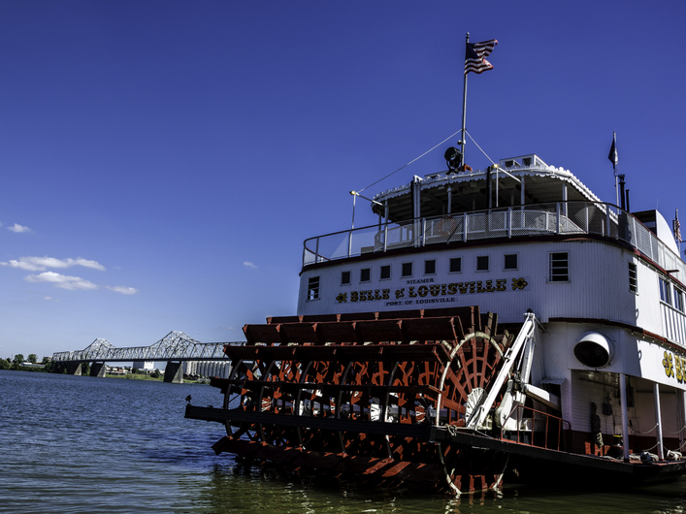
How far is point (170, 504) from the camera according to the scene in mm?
7887

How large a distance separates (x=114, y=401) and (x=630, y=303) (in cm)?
3282

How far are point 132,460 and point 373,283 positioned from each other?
19.7 ft

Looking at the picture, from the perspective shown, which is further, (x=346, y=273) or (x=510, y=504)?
(x=346, y=273)

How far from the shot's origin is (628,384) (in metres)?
12.0

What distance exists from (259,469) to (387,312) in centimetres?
382

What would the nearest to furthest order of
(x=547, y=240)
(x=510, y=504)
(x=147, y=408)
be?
(x=510, y=504), (x=547, y=240), (x=147, y=408)

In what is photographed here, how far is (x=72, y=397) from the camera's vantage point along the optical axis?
37268mm

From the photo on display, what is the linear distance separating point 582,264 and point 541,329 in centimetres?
138

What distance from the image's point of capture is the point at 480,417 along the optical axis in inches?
348

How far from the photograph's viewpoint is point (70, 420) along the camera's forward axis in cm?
2017

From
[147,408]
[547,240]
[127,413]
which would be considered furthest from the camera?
[147,408]

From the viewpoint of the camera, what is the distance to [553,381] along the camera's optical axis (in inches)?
414

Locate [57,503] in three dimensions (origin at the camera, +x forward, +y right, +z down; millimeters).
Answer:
(7570, -3596, 3114)

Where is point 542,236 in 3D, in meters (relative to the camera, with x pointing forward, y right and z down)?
(11.18, 3.68, -0.38)

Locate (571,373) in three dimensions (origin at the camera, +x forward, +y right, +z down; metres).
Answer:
(10.62, 4.01, 2.05)

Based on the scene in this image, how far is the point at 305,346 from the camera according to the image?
444 inches

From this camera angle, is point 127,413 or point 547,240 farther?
point 127,413

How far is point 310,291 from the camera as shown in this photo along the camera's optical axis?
14.5 m

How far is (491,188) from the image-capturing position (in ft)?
44.1

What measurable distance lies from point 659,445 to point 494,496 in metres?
3.55

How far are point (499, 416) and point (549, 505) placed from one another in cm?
148

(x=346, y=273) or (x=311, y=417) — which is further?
(x=346, y=273)
